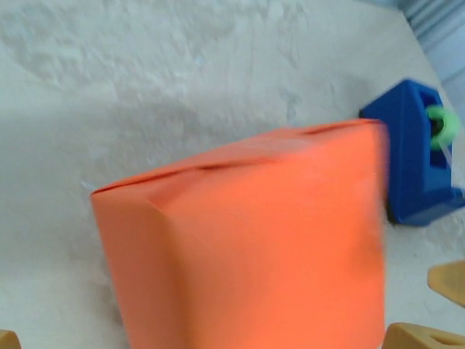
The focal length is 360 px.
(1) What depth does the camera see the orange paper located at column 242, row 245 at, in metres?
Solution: 0.144 m
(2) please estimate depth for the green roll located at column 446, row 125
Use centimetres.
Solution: 37.4 cm
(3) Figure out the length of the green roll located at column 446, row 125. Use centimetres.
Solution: 4.3 cm
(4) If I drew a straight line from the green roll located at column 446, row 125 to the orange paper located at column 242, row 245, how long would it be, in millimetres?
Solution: 352 mm
